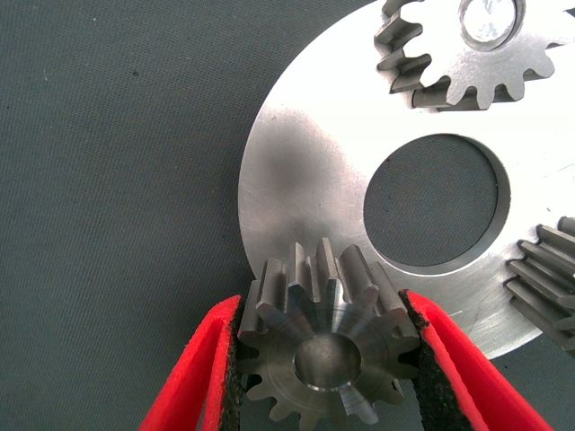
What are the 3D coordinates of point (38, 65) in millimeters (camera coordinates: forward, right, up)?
(107, -79, 49)

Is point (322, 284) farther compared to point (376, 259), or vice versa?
point (376, 259)

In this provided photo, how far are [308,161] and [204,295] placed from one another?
6.4cm

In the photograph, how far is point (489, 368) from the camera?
6.6cm

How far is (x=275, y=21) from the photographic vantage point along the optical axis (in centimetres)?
10.4

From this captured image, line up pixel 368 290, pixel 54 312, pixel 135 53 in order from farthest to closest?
1. pixel 54 312
2. pixel 135 53
3. pixel 368 290

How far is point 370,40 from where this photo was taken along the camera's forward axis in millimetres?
99

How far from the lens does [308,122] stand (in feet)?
0.35

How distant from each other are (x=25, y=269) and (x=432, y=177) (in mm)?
150

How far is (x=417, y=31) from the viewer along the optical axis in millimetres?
78

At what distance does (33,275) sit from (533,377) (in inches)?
7.88

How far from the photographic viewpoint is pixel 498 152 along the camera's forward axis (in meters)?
0.11

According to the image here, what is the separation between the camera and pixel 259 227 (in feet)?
0.38

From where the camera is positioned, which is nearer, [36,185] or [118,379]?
[36,185]

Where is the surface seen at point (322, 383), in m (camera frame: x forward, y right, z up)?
(0.082, 0.008, -0.038)

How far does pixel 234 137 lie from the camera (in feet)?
0.37

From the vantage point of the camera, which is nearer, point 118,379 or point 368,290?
point 368,290

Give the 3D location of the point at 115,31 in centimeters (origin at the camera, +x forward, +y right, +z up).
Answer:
(10.5, -5.3, 5.8)

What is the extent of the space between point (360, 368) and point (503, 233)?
0.239 feet

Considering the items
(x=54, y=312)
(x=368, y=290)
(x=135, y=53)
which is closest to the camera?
(x=368, y=290)

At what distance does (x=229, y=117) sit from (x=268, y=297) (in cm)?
6.3

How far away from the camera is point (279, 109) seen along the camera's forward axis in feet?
0.34

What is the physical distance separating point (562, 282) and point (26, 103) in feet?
0.57
